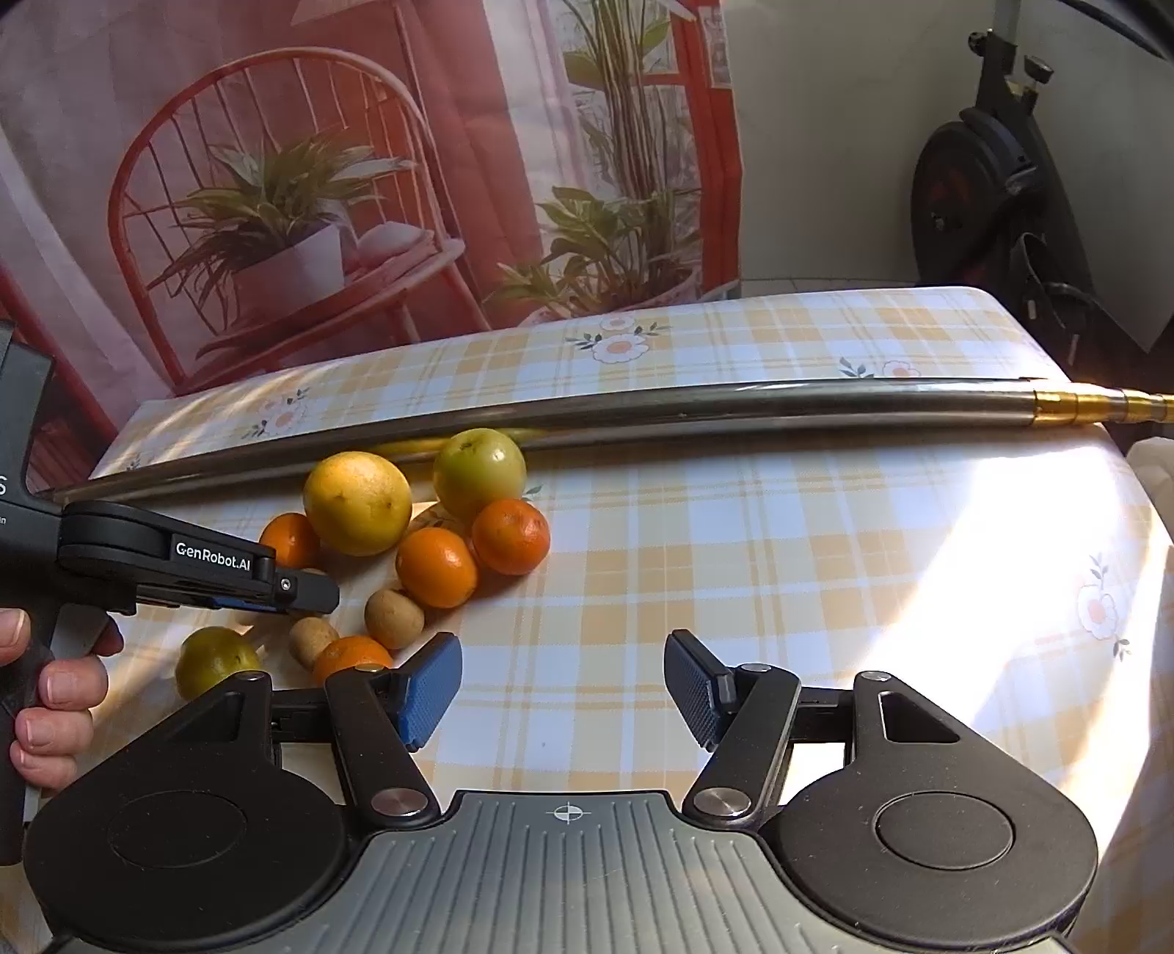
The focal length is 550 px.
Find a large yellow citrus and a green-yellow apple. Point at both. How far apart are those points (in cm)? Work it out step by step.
Large yellow citrus: at (356, 494), depth ~ 25.1 cm
Green-yellow apple: at (478, 468), depth ~ 25.8 cm
Difference across the image ~ 6.0 cm
Depth difference = 25.8 - 25.1 = 0.7 cm
Distance = sqrt(difference across the image**2 + depth difference**2) = sqrt(6.0**2 + 0.7**2) = 6.0 cm
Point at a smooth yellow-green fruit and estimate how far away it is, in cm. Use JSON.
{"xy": [213, 654], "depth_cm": 21.6}
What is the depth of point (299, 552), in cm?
26.8
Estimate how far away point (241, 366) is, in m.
0.609
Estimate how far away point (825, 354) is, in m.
0.318
